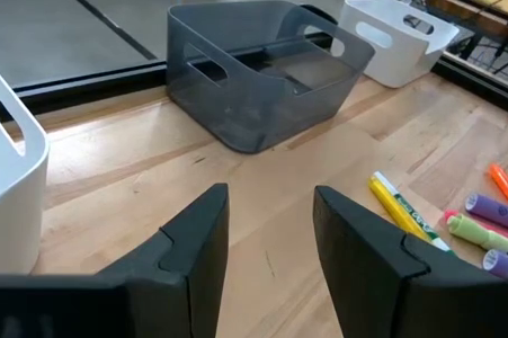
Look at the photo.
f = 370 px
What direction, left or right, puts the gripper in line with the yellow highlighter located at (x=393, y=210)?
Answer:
Right.
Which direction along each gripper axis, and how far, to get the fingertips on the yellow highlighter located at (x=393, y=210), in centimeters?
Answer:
Right by 11.6 centimeters, down by 10.6 centimeters, forward by 17.4 centimeters.
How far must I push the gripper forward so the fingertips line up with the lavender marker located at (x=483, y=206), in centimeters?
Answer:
19.8 centimeters.
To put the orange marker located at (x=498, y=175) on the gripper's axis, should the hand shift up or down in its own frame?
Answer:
Down.
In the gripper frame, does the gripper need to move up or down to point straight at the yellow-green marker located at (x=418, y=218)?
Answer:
Down.
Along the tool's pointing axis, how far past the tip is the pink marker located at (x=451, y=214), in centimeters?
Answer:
19.0 centimeters.
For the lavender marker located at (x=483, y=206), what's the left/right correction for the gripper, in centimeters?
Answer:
Right by 21.1 centimeters.
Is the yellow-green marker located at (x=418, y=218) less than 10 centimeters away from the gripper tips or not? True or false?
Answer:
False.
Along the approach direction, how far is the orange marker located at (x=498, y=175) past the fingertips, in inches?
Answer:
10.4 inches.
